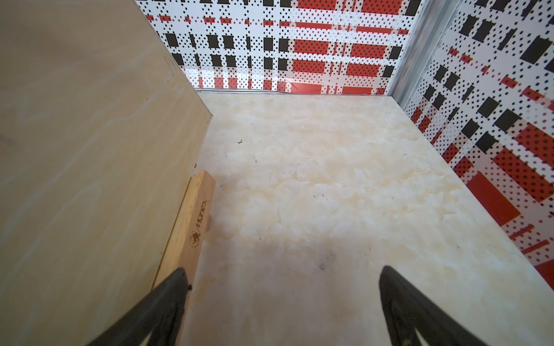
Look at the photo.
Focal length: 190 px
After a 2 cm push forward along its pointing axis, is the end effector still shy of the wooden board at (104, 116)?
Yes.

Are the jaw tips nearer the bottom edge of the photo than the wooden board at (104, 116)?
Yes.

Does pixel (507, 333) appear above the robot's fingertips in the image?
No.

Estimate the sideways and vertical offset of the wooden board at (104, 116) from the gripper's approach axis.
Left: 10.4 cm / up: 6.4 cm.

